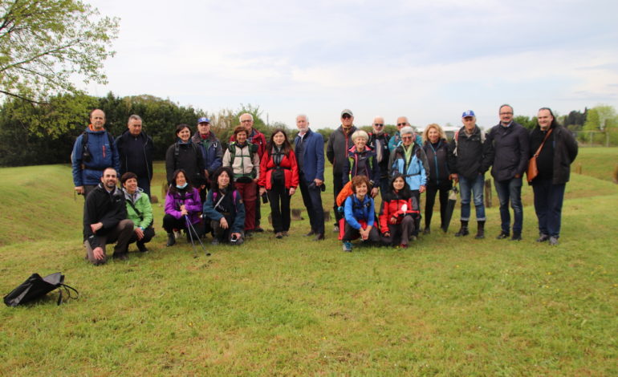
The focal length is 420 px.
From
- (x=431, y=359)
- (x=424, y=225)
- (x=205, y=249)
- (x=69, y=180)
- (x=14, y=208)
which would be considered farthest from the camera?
(x=69, y=180)

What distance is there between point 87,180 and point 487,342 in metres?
6.47

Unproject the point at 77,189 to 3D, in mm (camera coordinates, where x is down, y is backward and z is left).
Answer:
(20, -6922, 3843)

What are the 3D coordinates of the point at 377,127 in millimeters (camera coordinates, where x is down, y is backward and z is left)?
(-1148, -7898, -1300)

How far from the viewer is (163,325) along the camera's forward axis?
14.1 ft

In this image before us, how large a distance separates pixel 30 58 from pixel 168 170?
13.5 meters

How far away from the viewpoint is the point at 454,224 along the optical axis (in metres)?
10.1

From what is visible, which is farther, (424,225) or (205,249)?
(424,225)

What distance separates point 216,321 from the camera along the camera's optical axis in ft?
14.2

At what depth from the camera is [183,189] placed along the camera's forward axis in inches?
291

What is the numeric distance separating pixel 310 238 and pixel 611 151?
1459 inches

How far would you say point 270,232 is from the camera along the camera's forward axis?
28.8 feet

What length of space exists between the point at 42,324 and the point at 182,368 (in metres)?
1.84

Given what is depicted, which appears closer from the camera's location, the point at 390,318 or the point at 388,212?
the point at 390,318

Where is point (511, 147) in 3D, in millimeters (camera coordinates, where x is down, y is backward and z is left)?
(-704, -7242, -3519)

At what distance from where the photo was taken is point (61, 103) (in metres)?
17.7

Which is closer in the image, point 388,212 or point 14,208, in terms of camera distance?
point 388,212

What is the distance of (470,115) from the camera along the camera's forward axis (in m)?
7.40

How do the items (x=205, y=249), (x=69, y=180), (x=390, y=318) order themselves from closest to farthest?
(x=390, y=318) → (x=205, y=249) → (x=69, y=180)

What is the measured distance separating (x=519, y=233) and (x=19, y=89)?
18350 mm

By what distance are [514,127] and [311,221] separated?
4136 millimetres

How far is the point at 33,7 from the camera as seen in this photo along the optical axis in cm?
1617

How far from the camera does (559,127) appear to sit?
6938 millimetres
